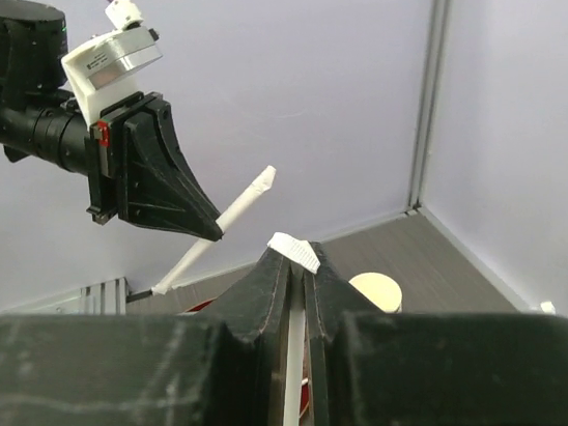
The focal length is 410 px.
How far away from the viewer does point (23, 121) sit in cm? A rough figure will do. Format: JSON
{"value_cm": 33}

Between point (204, 111) and point (400, 178), which is further from where the shot was taken? Format: JSON
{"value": "point (400, 178)"}

camera to point (291, 30) distance pls
Report lengths in cm. A rough figure will do. Format: JSON
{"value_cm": 70}

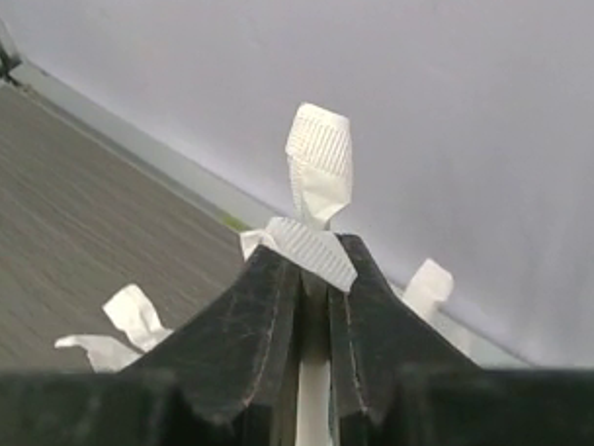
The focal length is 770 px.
How far away from the viewer does point (212, 345) sit in cm? A rough figure will do. Format: JSON
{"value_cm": 9}

Between point (454, 407) and point (122, 241), which is further from where the shot was taken? Format: JSON
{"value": "point (122, 241)"}

camera to point (501, 317) distance pls
Report lengths in cm. A rough figure will do. Format: JSON
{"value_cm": 48}

